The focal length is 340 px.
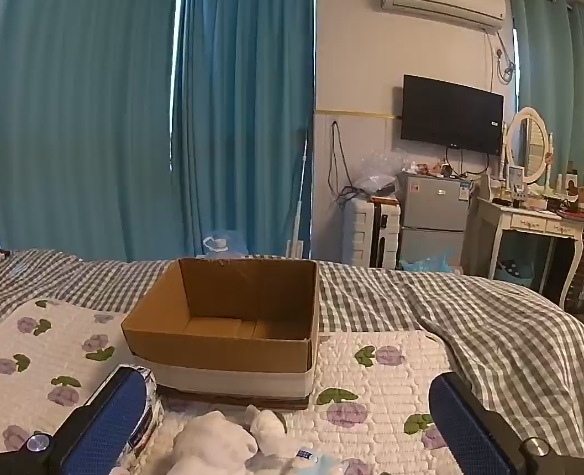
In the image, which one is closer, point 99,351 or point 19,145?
point 99,351

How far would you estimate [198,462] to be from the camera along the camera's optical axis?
0.23m

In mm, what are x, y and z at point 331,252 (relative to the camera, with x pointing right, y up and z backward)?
(267, -100, -2320)

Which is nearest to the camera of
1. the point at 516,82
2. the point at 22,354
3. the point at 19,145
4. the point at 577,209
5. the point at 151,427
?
the point at 151,427

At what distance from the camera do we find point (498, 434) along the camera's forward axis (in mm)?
62

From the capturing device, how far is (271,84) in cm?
212.4

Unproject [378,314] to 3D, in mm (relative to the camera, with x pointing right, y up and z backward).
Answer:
(149, -131, -565)

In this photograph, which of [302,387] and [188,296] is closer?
[302,387]

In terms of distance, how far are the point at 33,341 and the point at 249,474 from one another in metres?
0.43

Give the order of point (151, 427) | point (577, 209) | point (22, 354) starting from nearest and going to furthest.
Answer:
point (151, 427), point (22, 354), point (577, 209)

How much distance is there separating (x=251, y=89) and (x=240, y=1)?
700mm

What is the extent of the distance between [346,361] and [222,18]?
239.5 centimetres

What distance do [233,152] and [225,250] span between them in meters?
0.83

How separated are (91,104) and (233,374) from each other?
1.44 metres

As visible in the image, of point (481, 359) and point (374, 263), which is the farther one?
point (374, 263)

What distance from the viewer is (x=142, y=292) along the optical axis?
61.0 cm

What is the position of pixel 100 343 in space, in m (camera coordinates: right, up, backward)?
(-0.309, -0.163, -0.466)

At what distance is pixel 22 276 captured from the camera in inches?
25.94

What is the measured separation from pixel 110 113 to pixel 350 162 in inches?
57.37

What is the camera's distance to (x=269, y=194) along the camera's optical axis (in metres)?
2.31

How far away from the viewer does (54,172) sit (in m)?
1.09

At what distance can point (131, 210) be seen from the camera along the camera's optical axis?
1678mm

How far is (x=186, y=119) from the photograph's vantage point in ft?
7.09
